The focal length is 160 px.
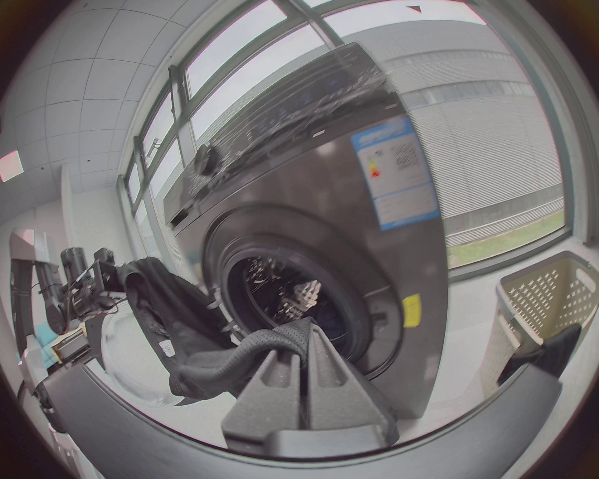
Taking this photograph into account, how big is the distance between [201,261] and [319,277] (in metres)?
0.30

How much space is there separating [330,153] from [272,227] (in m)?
0.13

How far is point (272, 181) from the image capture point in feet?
0.69

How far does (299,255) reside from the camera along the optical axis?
23.8 centimetres

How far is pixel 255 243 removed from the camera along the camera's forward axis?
10.64 inches

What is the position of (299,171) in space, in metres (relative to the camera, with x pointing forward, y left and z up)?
(0.190, 0.001, 0.084)

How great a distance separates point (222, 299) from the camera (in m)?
0.39

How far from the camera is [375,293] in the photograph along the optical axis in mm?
203

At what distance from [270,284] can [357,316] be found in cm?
46.7

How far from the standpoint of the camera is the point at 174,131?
1.32 m

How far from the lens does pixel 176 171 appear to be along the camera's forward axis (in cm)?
147.7

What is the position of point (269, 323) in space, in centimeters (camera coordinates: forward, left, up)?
(43.9, 9.3, -25.0)

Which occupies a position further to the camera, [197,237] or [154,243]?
[154,243]

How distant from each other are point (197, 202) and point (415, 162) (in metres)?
0.36

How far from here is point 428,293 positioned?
165mm

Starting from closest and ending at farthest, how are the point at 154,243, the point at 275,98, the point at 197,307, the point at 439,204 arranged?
the point at 439,204 < the point at 275,98 < the point at 197,307 < the point at 154,243

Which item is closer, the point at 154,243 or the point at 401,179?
the point at 401,179

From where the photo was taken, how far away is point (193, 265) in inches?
15.67

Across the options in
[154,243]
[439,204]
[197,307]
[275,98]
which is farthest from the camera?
[154,243]

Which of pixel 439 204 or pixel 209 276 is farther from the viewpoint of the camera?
pixel 209 276

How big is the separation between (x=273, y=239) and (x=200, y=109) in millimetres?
1801

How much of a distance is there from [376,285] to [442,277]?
8.5cm

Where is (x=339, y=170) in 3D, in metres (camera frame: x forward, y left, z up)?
(0.171, -0.043, 0.077)
